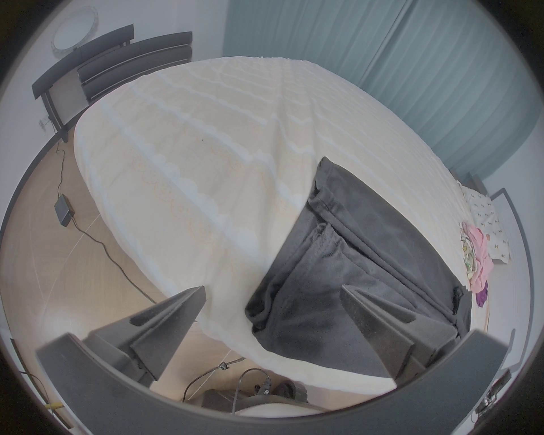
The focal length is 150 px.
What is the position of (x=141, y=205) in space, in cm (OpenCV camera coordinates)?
(-12.7, -1.2, 11.5)

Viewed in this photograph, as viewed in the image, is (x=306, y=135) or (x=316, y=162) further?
(x=306, y=135)

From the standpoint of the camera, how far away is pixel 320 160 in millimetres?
186

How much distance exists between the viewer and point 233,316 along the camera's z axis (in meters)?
0.10

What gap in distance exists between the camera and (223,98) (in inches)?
8.59

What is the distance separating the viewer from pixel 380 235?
0.16m

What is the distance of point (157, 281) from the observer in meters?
0.11

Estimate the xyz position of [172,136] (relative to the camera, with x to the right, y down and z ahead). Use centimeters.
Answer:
(-12.7, -10.5, 15.3)

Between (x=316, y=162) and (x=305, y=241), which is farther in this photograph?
(x=316, y=162)

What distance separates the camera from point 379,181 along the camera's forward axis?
0.22 metres

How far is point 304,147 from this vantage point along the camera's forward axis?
0.20 meters

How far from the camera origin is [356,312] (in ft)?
0.23

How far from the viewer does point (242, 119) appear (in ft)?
0.64

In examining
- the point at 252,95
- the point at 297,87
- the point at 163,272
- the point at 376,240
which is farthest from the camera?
the point at 297,87

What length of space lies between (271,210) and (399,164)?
0.39 meters

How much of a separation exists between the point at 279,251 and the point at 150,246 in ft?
0.38

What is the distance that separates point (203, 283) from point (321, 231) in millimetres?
113

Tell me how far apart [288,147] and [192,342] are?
2.028 ft

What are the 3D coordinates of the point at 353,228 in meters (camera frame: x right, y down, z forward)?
(0.088, 0.012, 0.145)

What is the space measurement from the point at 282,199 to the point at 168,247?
114 mm

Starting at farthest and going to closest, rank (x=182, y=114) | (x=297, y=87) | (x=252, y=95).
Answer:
1. (x=297, y=87)
2. (x=252, y=95)
3. (x=182, y=114)

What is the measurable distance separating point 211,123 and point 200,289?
20.3cm

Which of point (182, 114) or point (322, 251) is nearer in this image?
point (322, 251)
